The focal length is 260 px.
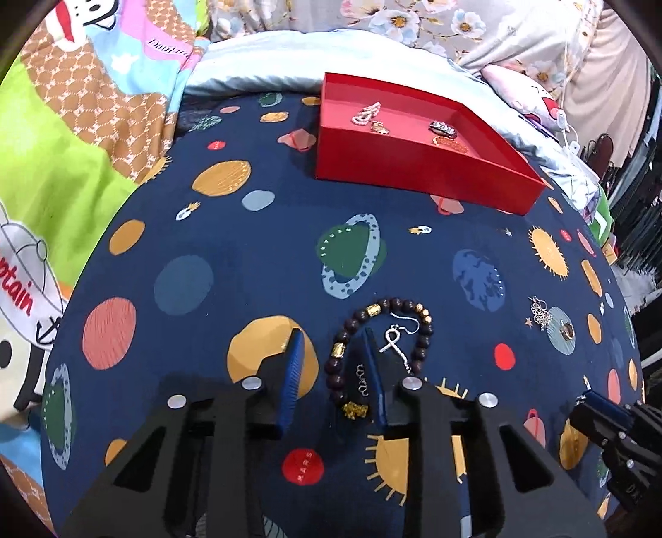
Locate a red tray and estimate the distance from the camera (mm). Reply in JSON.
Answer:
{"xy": [414, 166], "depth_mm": 190}

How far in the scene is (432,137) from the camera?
1.003ft

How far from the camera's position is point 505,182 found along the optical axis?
193mm

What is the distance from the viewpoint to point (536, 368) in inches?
5.08

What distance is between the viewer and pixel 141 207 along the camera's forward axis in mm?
168

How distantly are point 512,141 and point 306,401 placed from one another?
0.59 m

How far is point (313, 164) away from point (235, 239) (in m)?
0.11

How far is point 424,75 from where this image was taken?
0.51m

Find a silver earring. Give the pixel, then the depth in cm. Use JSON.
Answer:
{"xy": [393, 337], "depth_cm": 13.5}

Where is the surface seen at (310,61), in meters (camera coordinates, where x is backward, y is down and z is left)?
(-0.384, -0.415, 0.041)

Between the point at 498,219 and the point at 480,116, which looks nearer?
the point at 498,219

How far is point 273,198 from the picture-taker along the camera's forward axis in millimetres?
186

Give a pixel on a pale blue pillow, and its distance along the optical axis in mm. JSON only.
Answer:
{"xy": [269, 62], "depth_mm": 352}

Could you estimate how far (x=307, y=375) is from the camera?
0.12 m

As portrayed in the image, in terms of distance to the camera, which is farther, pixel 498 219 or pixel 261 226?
pixel 498 219

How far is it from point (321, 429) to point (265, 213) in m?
0.14

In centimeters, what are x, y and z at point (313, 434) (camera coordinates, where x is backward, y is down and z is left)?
(-10.1, 7.7, 0.8)

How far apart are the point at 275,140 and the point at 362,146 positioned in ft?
0.38

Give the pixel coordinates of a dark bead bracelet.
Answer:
(426, 331)

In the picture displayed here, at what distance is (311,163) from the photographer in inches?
8.63

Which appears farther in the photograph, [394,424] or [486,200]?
[486,200]
